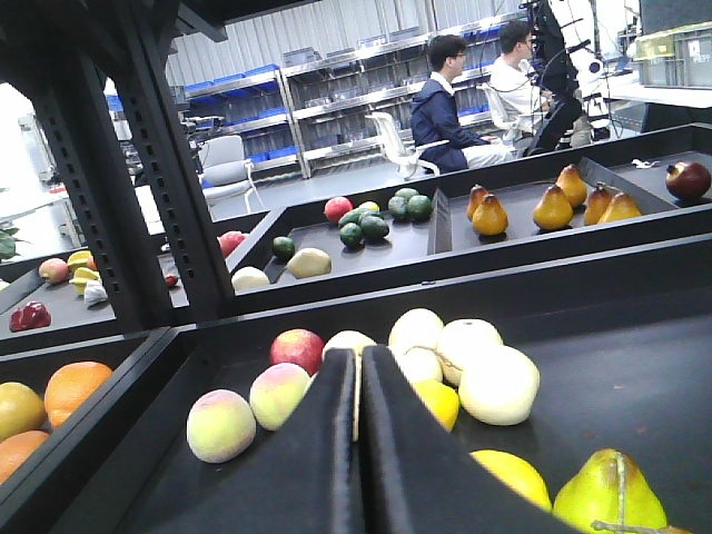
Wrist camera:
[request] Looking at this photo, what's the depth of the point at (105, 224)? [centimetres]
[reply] 86.6 centimetres
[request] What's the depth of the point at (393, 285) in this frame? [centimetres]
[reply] 92.1 centimetres
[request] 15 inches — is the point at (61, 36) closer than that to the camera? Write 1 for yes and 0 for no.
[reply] 0
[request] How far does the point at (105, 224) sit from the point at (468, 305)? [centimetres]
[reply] 57.3 centimetres
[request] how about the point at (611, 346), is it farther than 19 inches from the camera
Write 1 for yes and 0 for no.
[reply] 1
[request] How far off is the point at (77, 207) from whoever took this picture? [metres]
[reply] 0.852 metres
